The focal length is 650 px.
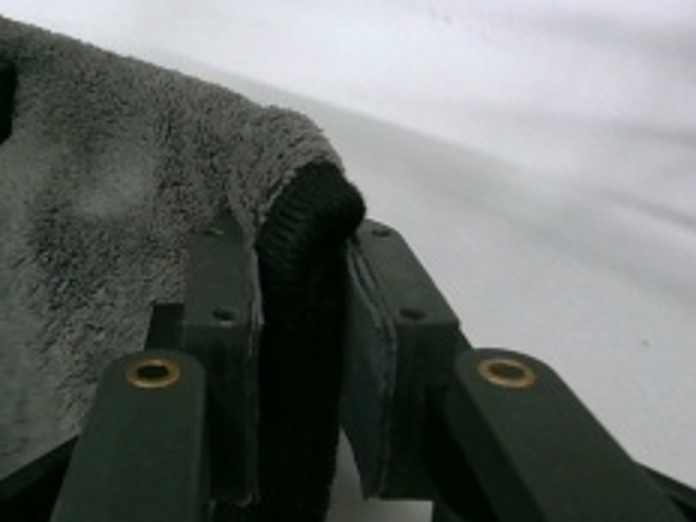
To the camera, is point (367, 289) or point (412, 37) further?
point (412, 37)

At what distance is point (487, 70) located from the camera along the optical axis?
193 mm

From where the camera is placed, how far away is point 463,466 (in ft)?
0.237

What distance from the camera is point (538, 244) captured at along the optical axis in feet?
0.531

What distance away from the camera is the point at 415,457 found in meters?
0.082

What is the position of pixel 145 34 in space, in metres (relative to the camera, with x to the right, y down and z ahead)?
(-0.082, -0.093, 0.253)

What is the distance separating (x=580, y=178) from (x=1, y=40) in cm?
15.3

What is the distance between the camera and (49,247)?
0.521 ft

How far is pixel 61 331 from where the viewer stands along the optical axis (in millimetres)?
154

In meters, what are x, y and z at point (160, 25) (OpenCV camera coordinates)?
(-0.076, -0.096, 0.253)

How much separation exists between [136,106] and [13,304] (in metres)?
0.067

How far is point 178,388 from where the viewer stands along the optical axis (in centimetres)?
6.4

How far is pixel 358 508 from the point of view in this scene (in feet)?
0.464

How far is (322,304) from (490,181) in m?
0.094

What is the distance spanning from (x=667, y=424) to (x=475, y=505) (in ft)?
0.266

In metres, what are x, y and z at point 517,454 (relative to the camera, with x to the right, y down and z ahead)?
(0.014, 0.017, 0.061)

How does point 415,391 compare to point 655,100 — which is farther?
point 655,100

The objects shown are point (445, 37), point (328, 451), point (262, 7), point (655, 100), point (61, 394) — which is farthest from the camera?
point (262, 7)

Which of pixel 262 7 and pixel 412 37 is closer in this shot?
pixel 412 37

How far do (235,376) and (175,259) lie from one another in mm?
58

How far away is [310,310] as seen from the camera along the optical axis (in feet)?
0.303

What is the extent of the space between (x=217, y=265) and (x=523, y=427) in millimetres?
43

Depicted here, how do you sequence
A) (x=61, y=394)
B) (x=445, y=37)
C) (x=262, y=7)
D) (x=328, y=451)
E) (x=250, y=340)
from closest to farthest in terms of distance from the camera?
(x=250, y=340)
(x=328, y=451)
(x=61, y=394)
(x=445, y=37)
(x=262, y=7)
